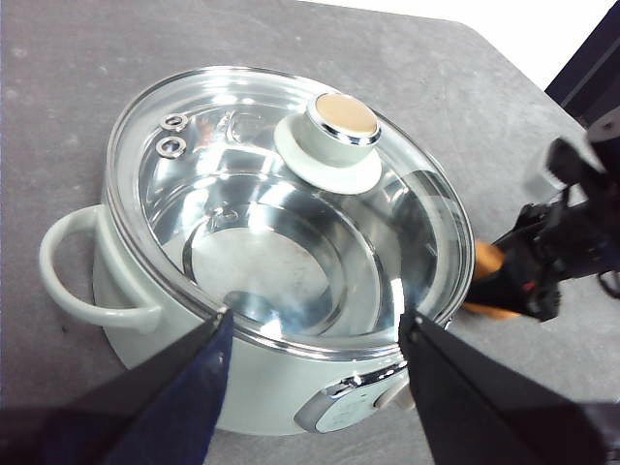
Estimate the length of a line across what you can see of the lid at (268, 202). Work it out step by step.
Real size ≈ 22.9 cm
Edge pixels: (117, 122), (459, 304)
Apparent size = √((459 − 117)² + (304 − 122)²) = 387 px
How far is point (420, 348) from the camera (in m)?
0.11
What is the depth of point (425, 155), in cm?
34.7
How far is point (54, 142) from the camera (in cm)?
40.9
